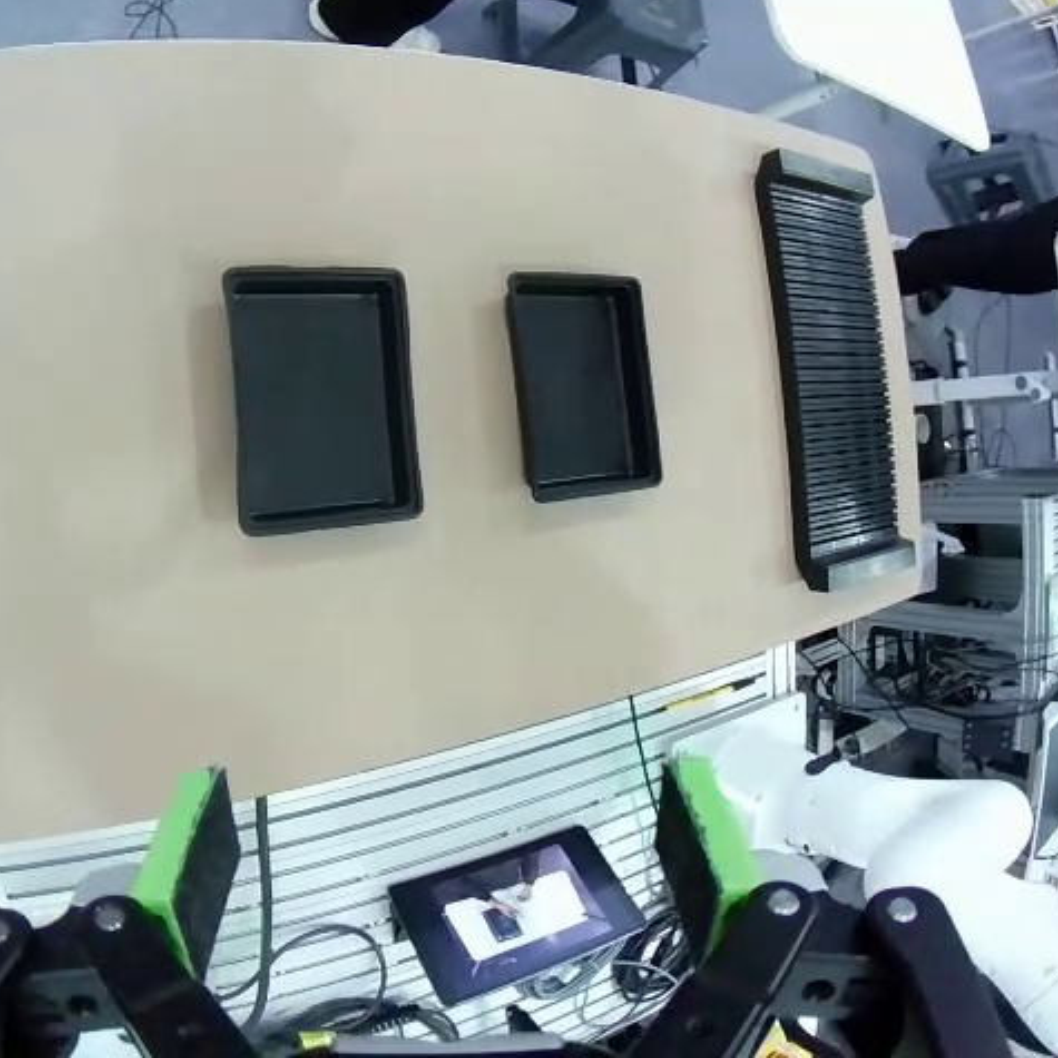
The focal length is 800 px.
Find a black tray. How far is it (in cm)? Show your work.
Pixel: (315, 332)
Edges: (314, 269), (332, 527)
Apparent size = sqrt((332 - 314)**2 + (527 - 269)**2) = 259 px
True size ~ 18.9 cm
Distance from the camera = focal length * true size / apparent size = 800 * 18.9 / 259 = 58.4 cm
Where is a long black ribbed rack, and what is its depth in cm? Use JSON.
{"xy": [849, 544], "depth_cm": 83.5}
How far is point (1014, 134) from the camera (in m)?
2.118
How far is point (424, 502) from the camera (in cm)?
63.4
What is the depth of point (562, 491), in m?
0.650
